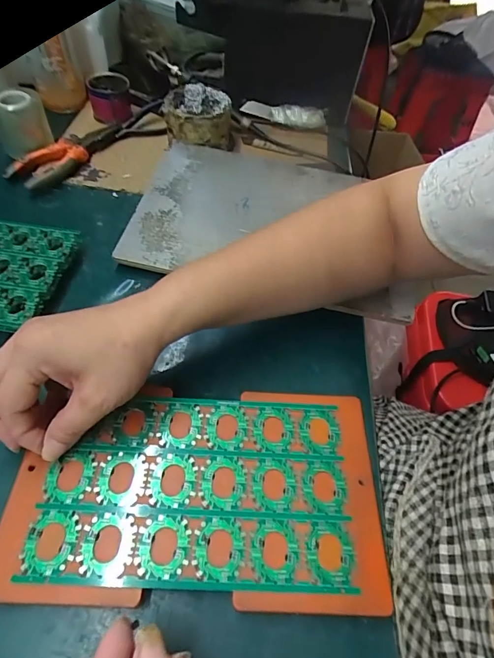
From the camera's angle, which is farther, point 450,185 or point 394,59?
point 394,59

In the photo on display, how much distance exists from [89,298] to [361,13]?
496mm

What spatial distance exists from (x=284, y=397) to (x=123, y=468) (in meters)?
0.127

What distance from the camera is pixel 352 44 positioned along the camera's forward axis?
0.578 metres

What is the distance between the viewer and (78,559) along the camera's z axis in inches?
9.22

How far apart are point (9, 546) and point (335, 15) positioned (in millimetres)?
645

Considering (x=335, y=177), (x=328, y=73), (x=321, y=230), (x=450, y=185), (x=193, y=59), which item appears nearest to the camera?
(x=450, y=185)

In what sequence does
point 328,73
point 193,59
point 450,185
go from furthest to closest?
point 328,73
point 193,59
point 450,185

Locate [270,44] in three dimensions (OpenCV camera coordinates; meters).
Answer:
(0.037, -0.442, 0.611)

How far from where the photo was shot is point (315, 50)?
606 mm

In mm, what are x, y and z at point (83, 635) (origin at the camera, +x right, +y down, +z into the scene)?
(-94, 177, 227)

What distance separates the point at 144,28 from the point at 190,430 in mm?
699

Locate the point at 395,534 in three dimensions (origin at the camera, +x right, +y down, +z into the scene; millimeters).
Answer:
(119, 164, 314)

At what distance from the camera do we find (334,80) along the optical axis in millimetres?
704

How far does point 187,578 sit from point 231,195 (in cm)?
37.3

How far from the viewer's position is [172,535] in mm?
245

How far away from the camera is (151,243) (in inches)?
15.94

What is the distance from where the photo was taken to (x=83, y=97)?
1.875 feet

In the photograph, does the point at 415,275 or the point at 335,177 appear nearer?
the point at 415,275

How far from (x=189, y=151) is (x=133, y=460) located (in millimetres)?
381

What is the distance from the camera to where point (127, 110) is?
572 mm

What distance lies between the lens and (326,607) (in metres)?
0.228

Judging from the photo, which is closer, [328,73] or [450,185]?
[450,185]
